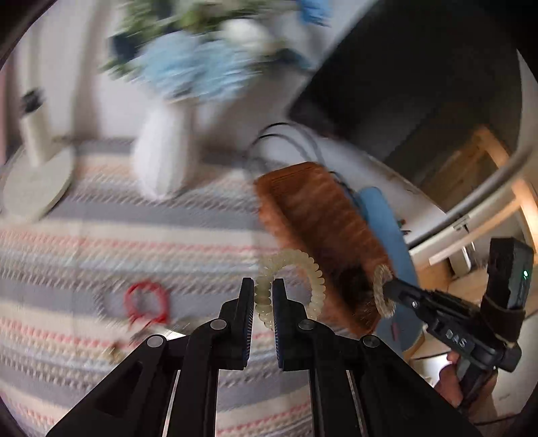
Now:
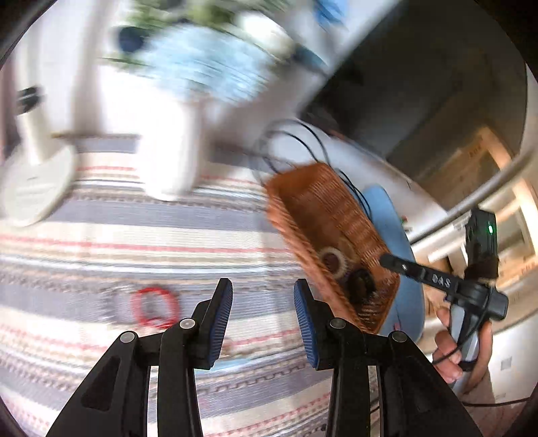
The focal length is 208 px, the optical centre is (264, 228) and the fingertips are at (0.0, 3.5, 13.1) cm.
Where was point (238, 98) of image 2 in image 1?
[228, 101]
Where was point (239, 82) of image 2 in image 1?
[228, 85]
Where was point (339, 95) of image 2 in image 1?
[327, 95]
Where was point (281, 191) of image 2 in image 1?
[273, 191]
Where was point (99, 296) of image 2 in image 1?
[92, 292]
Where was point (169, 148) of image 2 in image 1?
[160, 149]
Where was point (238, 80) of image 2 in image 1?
[227, 83]
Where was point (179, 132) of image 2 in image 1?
[170, 134]
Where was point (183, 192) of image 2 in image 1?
[174, 191]
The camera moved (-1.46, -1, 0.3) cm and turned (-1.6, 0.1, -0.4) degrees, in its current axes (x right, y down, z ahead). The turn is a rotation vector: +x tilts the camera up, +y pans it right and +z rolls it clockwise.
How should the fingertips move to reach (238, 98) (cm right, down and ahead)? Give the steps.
In image 1: (228, 101)
Lens distortion: too large to triangulate
Depth ≈ 14.7 cm
Right of the camera ≈ -2.2 cm
Down from the camera ≈ -10.8 cm
Offset = (right, down, depth) − fingertips = (-2.2, -10.8, 14.7) − (0.0, 3.5, 13.1) = (-2.2, -14.3, 1.6) cm
Between the fingers? no
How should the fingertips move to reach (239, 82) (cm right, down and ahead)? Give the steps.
In image 1: (228, 85)
Lens distortion: too large to triangulate
Depth ≈ 13.4 cm
Right of the camera ≈ -2.0 cm
Down from the camera ≈ -11.7 cm
Offset = (right, down, depth) − fingertips = (-2.0, -11.7, 13.4) − (0.0, 3.5, 13.1) = (-2.0, -15.2, 0.3) cm
Between the fingers? no
